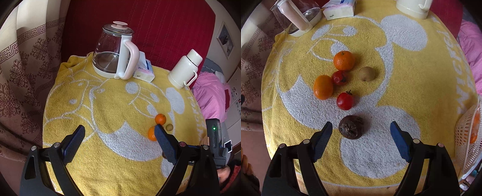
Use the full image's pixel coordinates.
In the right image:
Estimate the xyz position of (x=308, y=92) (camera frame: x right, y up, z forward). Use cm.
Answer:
(-11.2, 1.3, 17.9)

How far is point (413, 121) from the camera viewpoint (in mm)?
145

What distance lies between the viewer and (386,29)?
17.6 centimetres

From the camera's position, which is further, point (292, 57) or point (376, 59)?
point (292, 57)

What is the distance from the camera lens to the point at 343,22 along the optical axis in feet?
0.65

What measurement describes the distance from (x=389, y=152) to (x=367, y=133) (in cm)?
5.5

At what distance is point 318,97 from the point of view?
14.9 cm

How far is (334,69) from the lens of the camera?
178mm

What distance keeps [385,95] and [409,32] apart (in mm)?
186

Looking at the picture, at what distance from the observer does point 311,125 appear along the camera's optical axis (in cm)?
16.8

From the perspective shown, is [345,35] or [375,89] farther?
[345,35]

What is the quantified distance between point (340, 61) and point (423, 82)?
16.3 centimetres

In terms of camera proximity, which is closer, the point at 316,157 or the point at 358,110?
the point at 316,157

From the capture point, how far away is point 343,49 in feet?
0.59

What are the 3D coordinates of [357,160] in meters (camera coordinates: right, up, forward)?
(-0.005, -0.114, 0.146)

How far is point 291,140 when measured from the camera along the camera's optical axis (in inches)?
6.61

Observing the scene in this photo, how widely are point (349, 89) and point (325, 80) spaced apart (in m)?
0.05

